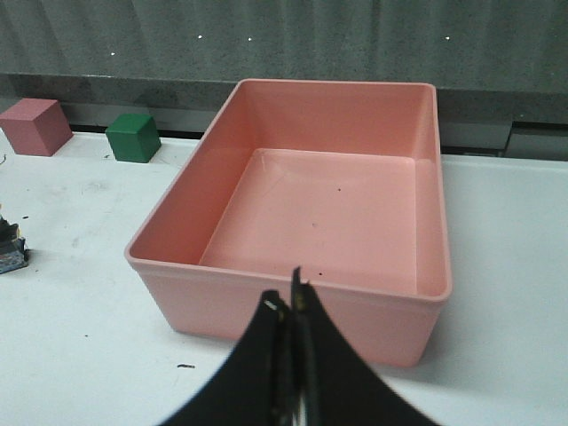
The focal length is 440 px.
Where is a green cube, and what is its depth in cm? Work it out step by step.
Position in the image: (133, 137)
Edges: (133, 114), (133, 161)
Span in the image = 161 - 114 = 47 px
True span ≈ 6.7 cm
Distance = focal length * true span / span in the image = 440 * 6.7 / 47 = 62.7 cm
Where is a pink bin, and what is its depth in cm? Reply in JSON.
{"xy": [314, 175], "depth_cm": 56.1}
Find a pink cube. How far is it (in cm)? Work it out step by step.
Position in the image: (36, 129)
Edges: (21, 100), (52, 154)
Span in the image = sqrt((52 - 21)^2 + (154 - 100)^2) = 62 px
True span ≈ 9.3 cm
Distance = focal length * true span / span in the image = 440 * 9.3 / 62 = 66.0 cm
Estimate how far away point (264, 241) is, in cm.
47.3
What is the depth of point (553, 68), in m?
0.543
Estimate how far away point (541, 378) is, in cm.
34.3
